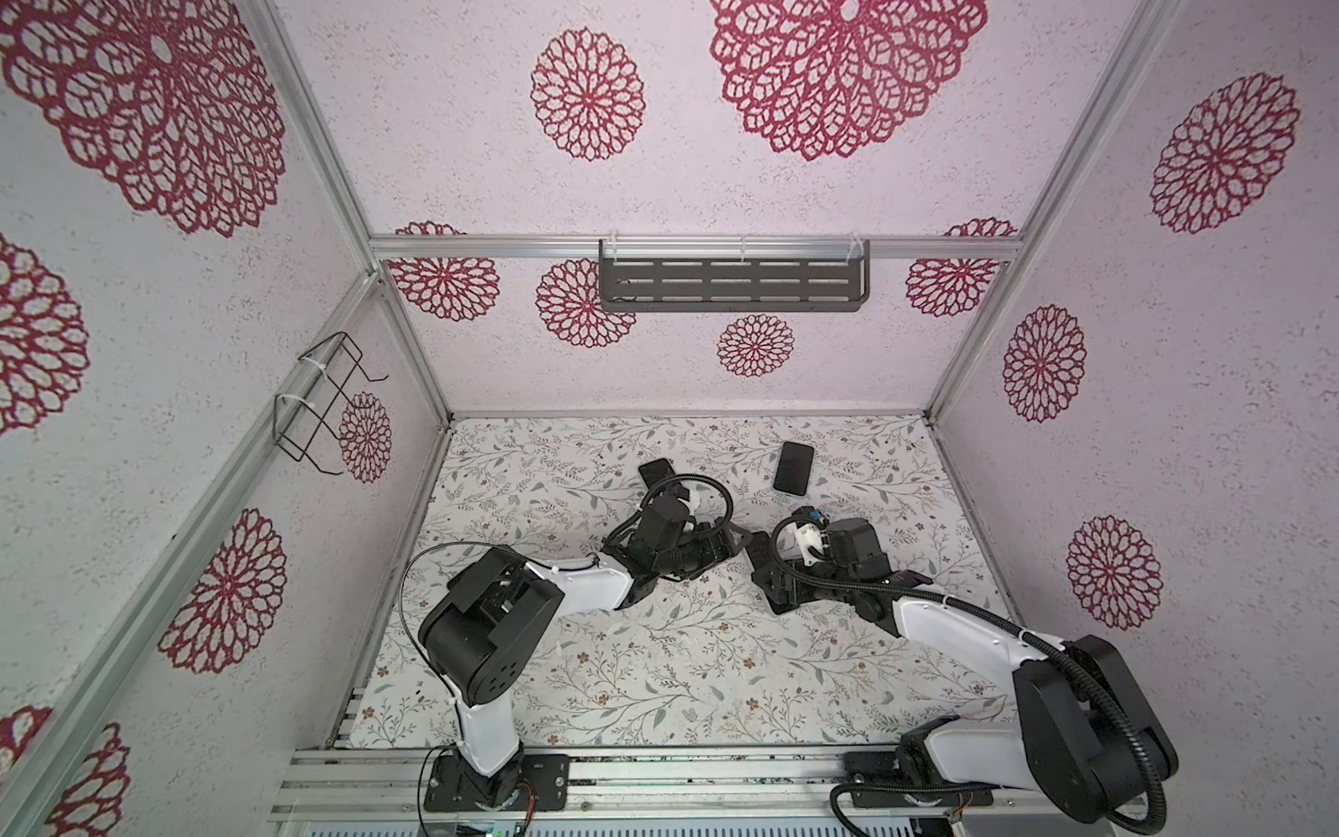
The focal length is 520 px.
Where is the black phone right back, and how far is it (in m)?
(793, 473), 1.142 m
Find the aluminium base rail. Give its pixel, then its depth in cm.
(316, 781), 77.3 cm
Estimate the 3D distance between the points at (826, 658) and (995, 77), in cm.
93.2
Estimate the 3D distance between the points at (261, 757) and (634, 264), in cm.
95.2
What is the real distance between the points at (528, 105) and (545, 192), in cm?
12.8
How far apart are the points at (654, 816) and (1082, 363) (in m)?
0.969
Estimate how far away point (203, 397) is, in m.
0.626
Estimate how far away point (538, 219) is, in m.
0.922
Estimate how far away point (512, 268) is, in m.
0.987
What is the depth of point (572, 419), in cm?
122.8
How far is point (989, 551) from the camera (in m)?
1.063
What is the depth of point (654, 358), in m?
1.170
